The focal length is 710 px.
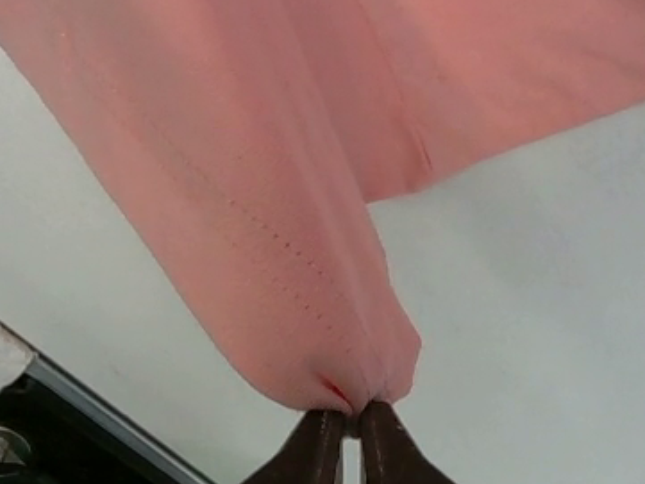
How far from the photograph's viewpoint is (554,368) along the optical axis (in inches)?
12.51

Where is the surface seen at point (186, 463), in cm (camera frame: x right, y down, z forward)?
(-6.5, 10.7, 33.3)

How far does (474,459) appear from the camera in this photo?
1.122 feet

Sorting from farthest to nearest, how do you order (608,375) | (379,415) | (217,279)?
(608,375) > (217,279) > (379,415)

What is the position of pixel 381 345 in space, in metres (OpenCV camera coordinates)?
(0.013, 0.022, 0.149)

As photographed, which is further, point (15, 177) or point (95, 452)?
point (95, 452)

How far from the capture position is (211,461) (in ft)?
1.084

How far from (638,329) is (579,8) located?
0.148m

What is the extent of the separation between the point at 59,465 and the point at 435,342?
0.177 meters

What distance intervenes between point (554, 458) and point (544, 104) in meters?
0.186

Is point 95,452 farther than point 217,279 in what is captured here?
Yes

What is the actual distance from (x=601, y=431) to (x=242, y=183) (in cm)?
26.5

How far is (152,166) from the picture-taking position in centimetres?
15.6

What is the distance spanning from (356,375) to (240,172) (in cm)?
5.0

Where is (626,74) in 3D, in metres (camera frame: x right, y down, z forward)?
(0.109, -0.060, 0.253)

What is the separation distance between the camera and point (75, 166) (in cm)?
26.0

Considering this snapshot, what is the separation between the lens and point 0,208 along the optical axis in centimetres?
26.6

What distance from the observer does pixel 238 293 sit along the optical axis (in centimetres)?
14.7

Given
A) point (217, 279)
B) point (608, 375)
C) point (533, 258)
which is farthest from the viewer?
point (608, 375)

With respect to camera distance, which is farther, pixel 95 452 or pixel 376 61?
pixel 95 452

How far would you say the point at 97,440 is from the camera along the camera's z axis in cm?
30.9

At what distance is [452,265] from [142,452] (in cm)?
16.9

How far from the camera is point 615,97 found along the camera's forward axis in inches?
10.12
